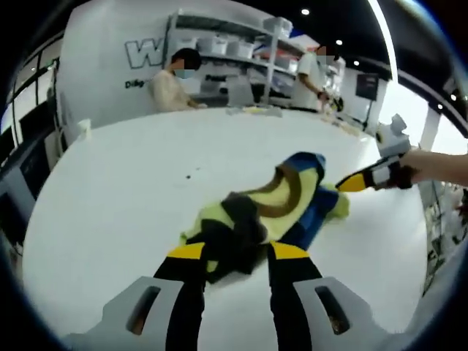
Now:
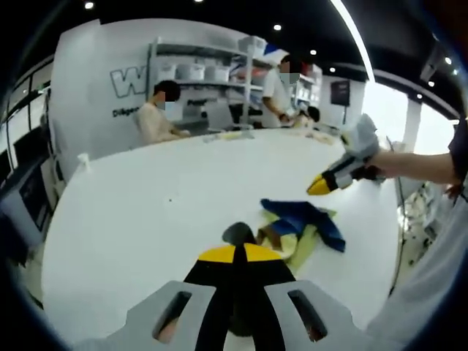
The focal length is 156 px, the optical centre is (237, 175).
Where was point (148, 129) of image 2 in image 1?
[162, 97]
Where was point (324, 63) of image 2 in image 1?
[348, 55]
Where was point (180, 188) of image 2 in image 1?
[201, 162]
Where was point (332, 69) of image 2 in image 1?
[356, 63]
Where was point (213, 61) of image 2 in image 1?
[236, 37]
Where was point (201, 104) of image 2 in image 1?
[220, 80]
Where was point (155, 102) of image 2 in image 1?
[173, 69]
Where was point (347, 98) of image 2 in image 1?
[374, 92]
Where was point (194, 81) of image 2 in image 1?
[215, 55]
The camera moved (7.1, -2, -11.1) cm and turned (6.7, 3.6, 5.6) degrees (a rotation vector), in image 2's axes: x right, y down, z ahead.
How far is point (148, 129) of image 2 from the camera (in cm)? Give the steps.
Match in image 1: (162, 97)
Lens distortion: too large to triangulate
Depth by eye ≈ 102.2 cm
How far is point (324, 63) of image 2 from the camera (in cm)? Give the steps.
Match in image 1: (348, 55)
Lens distortion: too large to triangulate
Depth by eye ≈ 356.5 cm
